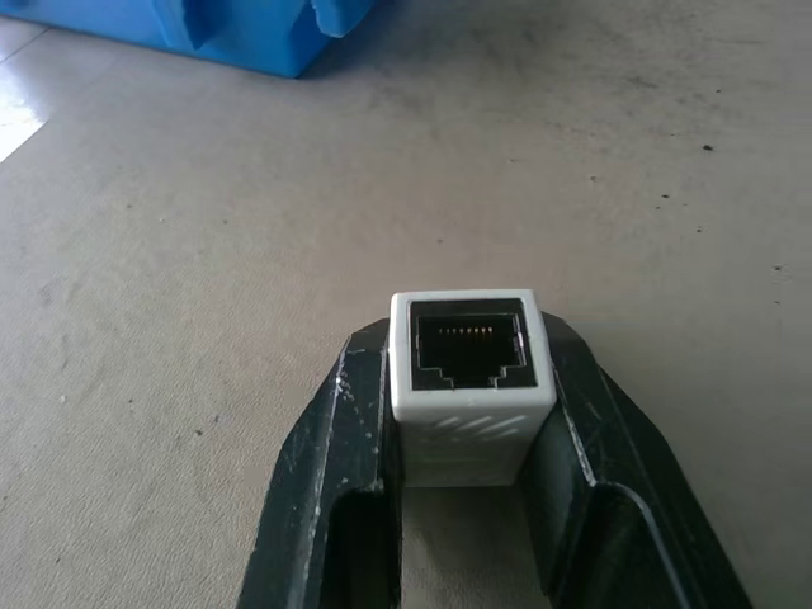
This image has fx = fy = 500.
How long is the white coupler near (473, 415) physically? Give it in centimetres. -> 3.1 centimetres
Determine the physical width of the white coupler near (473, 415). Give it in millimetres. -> 21 millimetres
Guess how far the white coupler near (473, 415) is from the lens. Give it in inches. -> 2.6 inches
